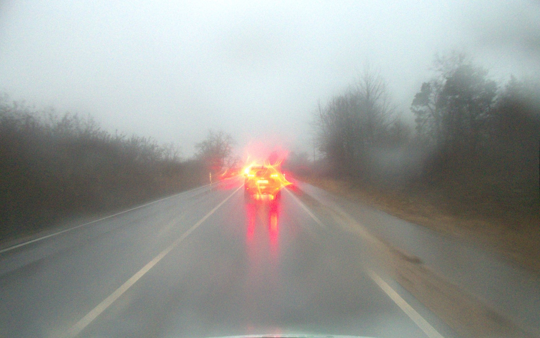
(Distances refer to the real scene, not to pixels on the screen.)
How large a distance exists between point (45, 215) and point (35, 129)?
4.06 meters

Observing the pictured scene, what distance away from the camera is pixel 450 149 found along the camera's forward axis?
109 ft

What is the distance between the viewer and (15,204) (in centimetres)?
1685

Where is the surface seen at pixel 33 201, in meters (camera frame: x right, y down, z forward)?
(-9.61, 1.33, 18.13)

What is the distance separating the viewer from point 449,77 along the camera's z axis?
93.5 feet

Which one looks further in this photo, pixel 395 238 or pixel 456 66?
pixel 456 66

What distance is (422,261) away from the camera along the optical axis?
825 centimetres

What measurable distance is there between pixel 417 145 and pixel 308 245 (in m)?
26.7

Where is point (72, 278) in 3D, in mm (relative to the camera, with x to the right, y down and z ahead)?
(-2865, 1520, 6452)

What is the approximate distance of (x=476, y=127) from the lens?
2894cm

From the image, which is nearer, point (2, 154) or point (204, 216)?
point (204, 216)

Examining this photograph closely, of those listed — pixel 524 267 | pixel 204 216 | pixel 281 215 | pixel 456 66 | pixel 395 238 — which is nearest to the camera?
pixel 524 267

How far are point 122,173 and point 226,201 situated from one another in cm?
1379

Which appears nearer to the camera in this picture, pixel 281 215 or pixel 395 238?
pixel 395 238

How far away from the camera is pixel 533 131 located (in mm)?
22048

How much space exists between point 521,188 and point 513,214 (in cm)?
71

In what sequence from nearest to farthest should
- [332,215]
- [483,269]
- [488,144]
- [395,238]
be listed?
[483,269] < [395,238] < [332,215] < [488,144]

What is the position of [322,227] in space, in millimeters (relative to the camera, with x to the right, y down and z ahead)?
(1298, 1562, 12226)

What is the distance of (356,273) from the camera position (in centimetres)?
658

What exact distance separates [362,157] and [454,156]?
83.3 feet

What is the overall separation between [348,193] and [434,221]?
15.8 m

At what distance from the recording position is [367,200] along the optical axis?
80.5 ft

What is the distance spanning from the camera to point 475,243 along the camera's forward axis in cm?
1084
